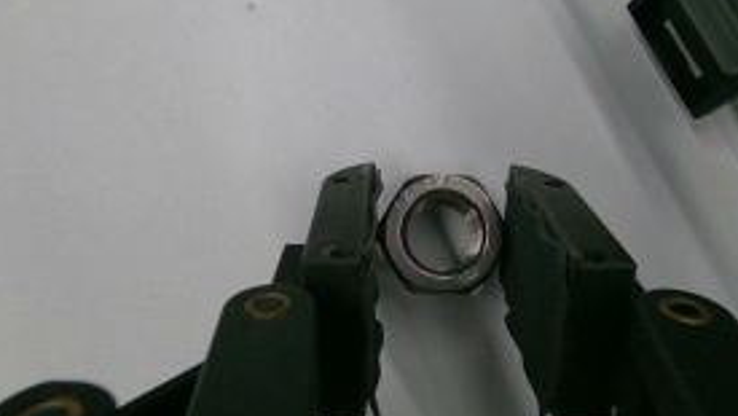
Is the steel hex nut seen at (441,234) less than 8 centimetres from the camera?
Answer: no
